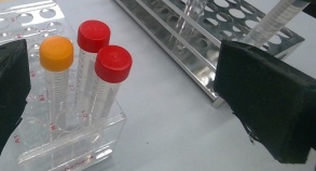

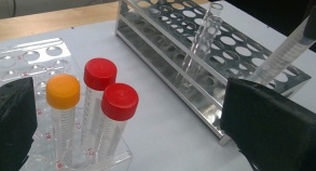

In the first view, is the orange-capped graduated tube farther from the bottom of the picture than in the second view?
yes
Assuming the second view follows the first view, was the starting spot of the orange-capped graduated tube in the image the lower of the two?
no
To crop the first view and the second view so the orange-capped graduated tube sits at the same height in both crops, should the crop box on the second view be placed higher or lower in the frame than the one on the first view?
lower
